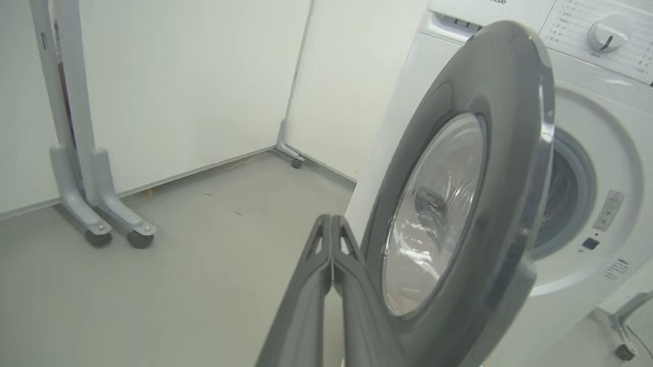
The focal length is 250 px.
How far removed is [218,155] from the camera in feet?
3.453

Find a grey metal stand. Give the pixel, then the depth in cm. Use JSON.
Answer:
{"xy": [82, 193], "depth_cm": 69.9}

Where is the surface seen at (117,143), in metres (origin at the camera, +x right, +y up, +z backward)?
(-0.604, 0.101, -0.709)

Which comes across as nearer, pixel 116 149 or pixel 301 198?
pixel 116 149

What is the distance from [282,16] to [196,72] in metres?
0.408

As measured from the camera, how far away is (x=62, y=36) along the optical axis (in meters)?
0.519

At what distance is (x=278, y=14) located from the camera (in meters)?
0.936

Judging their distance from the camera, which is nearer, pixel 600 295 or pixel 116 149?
pixel 600 295

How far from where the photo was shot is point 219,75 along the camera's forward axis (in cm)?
87.0

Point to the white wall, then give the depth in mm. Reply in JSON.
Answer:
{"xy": [178, 76], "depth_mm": 758}

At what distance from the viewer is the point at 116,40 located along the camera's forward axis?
0.594m

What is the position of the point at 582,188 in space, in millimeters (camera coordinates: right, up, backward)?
(462, -18, -438)

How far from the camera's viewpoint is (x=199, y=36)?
748 millimetres

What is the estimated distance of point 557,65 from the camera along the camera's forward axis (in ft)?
1.278

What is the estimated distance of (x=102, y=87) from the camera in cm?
61.9

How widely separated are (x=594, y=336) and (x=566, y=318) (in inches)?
29.25

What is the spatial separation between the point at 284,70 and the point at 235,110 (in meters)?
0.302

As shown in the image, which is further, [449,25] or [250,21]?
[250,21]

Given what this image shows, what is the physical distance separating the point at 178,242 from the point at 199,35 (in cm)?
62.4
